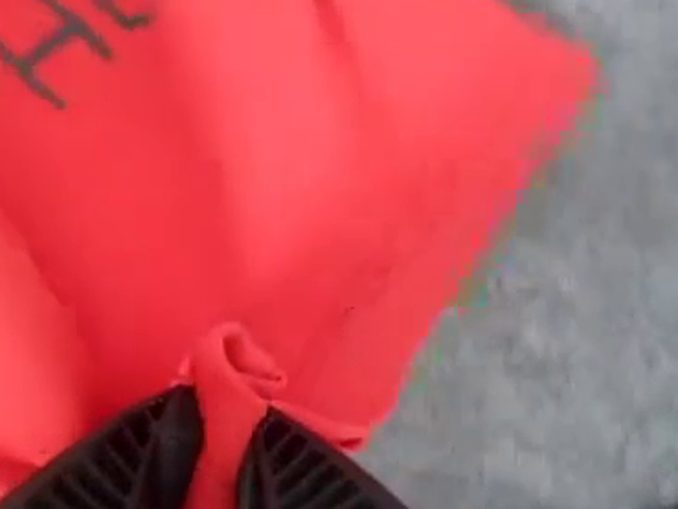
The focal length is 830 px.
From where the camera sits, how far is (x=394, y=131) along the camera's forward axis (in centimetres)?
16.6

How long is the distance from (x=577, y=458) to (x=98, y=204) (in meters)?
0.13

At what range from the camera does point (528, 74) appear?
0.17 metres

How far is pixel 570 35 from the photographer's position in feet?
0.58

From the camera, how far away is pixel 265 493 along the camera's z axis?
0.11 meters

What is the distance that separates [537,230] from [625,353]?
0.04 meters

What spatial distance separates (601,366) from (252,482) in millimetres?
114

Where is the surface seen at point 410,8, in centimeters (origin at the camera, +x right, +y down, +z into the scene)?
(1.4, -4.7, 16.2)

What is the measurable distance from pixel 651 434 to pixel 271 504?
0.450ft

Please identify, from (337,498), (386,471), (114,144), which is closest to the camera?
(337,498)

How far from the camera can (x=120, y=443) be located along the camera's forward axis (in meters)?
0.12

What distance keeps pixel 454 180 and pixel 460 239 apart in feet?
0.04

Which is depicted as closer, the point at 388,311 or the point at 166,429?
the point at 166,429

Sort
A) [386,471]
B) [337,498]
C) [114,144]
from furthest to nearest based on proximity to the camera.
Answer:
[386,471], [114,144], [337,498]

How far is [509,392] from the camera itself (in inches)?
7.97

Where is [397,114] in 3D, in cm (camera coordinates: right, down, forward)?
(1.1, -2.7, 16.6)

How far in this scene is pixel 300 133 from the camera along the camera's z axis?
6.50 inches

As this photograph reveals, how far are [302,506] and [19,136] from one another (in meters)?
0.10

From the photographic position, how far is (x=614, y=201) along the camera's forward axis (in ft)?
0.62

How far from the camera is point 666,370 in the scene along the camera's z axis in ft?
0.68

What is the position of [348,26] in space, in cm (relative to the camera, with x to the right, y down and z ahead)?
(0.2, -4.4, 16.1)

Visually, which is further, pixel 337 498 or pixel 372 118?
pixel 372 118

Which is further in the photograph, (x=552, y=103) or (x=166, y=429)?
(x=552, y=103)
